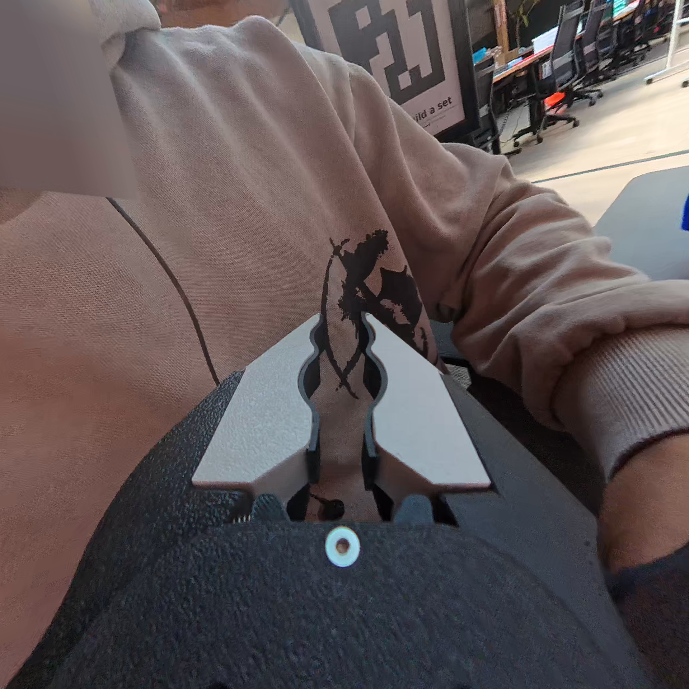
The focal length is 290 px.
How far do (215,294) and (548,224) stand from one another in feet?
0.76

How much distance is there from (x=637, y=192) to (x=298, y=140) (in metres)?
0.50

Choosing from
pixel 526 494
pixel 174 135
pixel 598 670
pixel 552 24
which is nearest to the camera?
pixel 598 670

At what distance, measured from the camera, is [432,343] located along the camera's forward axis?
0.822 ft

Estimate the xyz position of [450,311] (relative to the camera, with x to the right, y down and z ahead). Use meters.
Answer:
(0.095, -0.029, 0.259)

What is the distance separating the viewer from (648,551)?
89 mm

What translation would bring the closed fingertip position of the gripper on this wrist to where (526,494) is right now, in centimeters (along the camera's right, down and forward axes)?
(3.9, 4.6, -9.1)

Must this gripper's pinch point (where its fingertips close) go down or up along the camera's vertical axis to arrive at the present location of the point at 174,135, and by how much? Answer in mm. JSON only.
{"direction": "up", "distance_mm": 107}

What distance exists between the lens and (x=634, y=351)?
132mm

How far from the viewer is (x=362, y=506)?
0.629 feet

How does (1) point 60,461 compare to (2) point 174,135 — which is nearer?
(1) point 60,461

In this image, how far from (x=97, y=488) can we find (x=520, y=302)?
0.26m

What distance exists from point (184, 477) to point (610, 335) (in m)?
0.19

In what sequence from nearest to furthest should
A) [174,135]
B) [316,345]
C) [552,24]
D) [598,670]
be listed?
[598,670] < [316,345] < [174,135] < [552,24]

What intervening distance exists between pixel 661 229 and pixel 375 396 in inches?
17.13

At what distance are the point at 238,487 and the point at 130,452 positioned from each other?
0.356 ft

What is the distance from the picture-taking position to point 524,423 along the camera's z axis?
8.49 inches

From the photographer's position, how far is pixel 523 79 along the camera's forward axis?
344.3 centimetres

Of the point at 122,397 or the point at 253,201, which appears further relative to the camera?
the point at 253,201

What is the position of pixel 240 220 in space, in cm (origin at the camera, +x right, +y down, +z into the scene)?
(-6.3, -7.4, 17.4)

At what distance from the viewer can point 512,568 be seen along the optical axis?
0.154ft

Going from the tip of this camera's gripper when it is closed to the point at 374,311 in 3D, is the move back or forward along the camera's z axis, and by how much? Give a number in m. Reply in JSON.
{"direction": "forward", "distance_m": 0.070}

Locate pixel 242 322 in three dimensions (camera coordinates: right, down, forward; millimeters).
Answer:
(-59, -13, 166)

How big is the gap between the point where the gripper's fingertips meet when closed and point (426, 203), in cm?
14.5

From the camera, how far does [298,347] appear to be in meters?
0.11

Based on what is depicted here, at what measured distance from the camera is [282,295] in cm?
18.1

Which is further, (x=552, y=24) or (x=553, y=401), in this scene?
(x=552, y=24)
